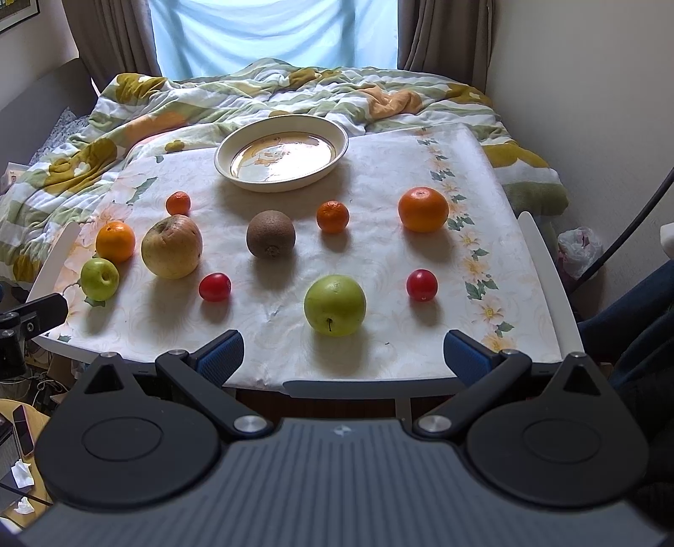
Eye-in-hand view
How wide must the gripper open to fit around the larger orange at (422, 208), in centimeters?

Roughly 5.7 centimeters.

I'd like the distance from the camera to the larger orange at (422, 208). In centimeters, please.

Its depth is about 33.2 centimeters.

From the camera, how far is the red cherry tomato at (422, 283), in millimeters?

It's 288 millimeters away.

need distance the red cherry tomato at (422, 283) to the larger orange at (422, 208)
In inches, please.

They're about 3.6 inches apart.

